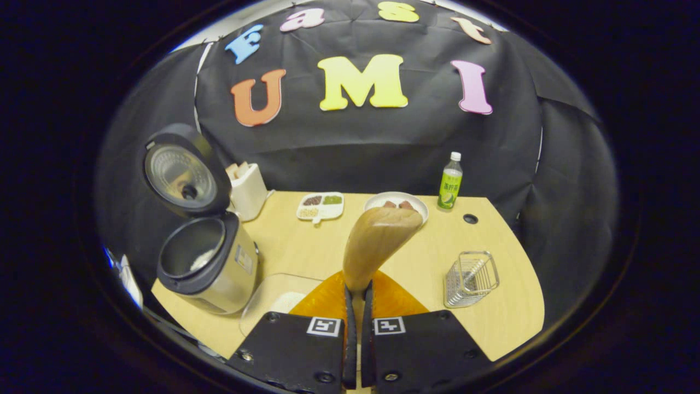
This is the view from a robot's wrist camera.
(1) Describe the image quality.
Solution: Bright, mostly clear, with fisheye distortion and dark edges.
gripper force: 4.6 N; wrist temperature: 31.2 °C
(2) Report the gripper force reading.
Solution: The gripper force is 4.6 N.
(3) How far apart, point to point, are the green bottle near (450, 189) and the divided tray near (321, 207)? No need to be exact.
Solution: About 426 millimetres.
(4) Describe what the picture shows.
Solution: A gripper holds a wooden utensil over a light wooden table with an open rice cooker, a divided dish, a bowl, a green bottle and a wire basket, in front of a black backdrop with colorful letters.
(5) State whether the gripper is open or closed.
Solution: The gripper is closed around a wooden object.
